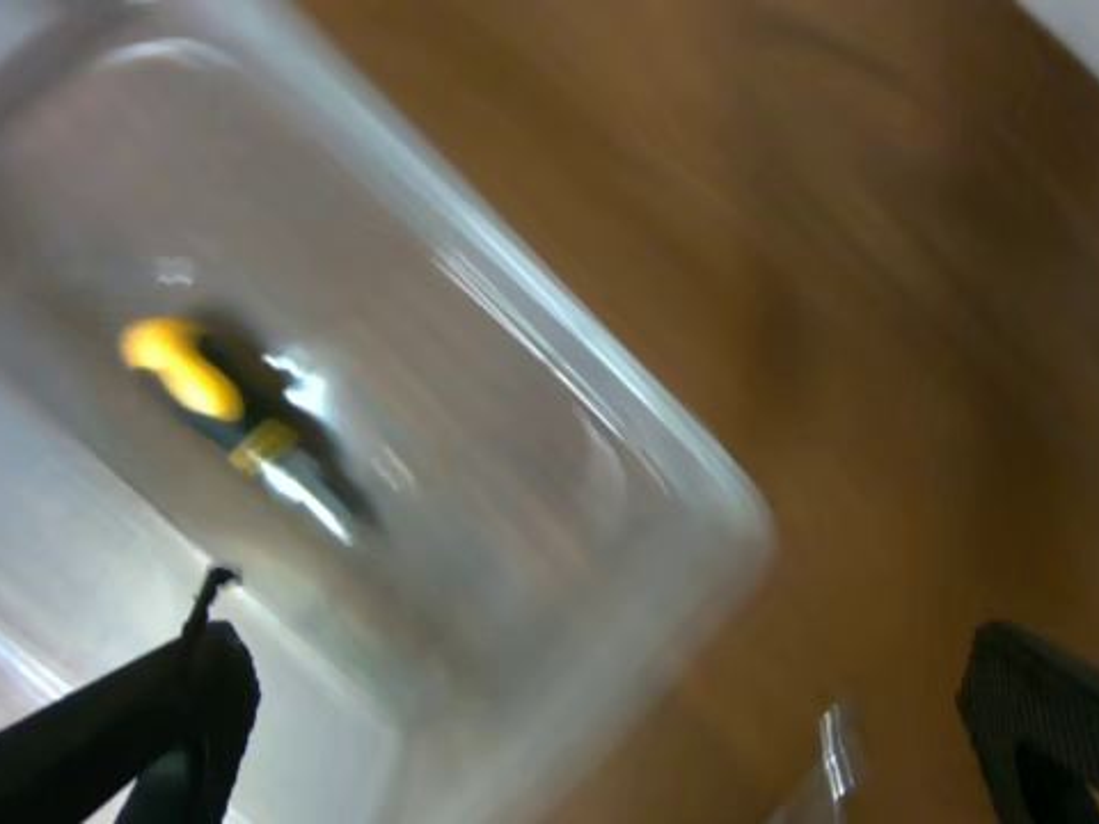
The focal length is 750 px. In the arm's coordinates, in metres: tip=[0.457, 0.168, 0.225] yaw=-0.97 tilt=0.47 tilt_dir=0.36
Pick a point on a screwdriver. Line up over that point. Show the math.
Screwdriver: pixel (234, 413)
Spot straight below the gripper: (540, 504)
Error right in the image ≈ -0.125 m
Error up in the image ≈ 0.040 m
Image right, in the arm's axes = (cos(yaw), sin(yaw)) = (cos(-0.97), sin(-0.97)) = (0.565, -0.825)
Image up, in the arm's axes = (-sin(yaw), cos(yaw)) = (0.825, 0.565)
Move = error right × image right + error up × image up = -0.125 × (0.565, -0.825) + 0.040 × (0.825, 0.565) = (-0.038, 0.126) m
Target = tip + move = (0.457, 0.168) + (-0.038, 0.126) = (0.419, 0.294) m
Length of the move = √((-0.038)² + 0.126²) = 0.132 m
Lined up before moving (within 0.02 m)? 0.132 ≥ 0.02, so no
